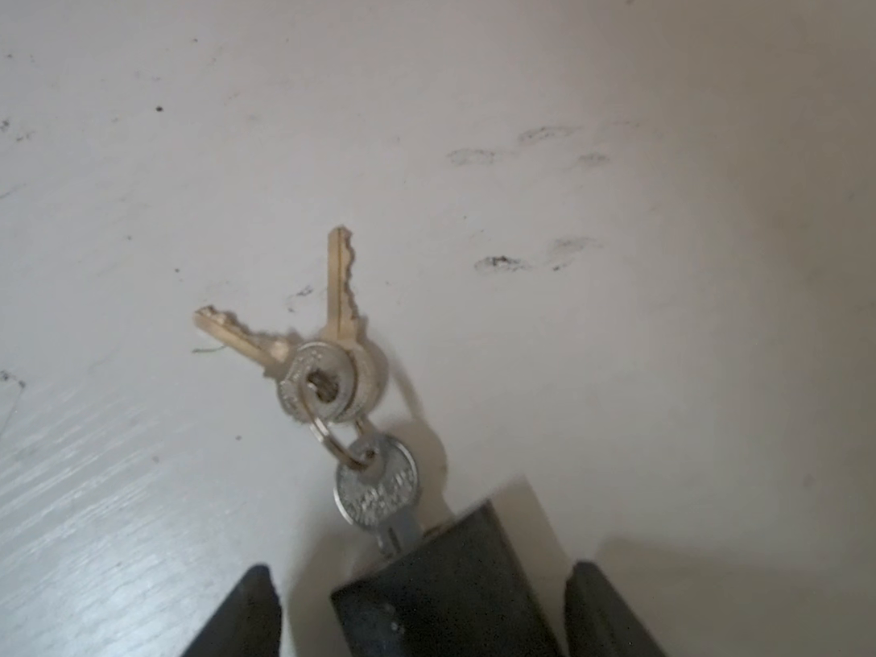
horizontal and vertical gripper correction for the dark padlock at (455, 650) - 6 mm to the right / 3 mm down
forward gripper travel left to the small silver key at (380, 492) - 17 mm
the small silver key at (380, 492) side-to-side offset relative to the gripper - 7 mm to the left
